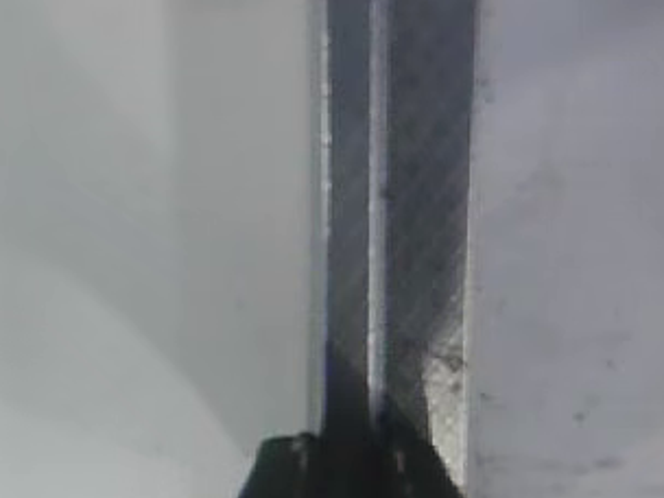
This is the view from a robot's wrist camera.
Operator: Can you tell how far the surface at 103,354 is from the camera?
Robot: The surface at 103,354 appears at a camera distance of 127 millimetres.
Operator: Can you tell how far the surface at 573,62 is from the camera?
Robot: The surface at 573,62 appears at a camera distance of 115 millimetres.
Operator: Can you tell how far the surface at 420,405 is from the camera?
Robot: The surface at 420,405 appears at a camera distance of 120 millimetres.
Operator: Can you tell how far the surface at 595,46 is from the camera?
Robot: The surface at 595,46 appears at a camera distance of 114 millimetres.
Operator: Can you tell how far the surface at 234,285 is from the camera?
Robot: The surface at 234,285 appears at a camera distance of 126 millimetres.
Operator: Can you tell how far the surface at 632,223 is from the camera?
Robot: The surface at 632,223 appears at a camera distance of 120 millimetres.
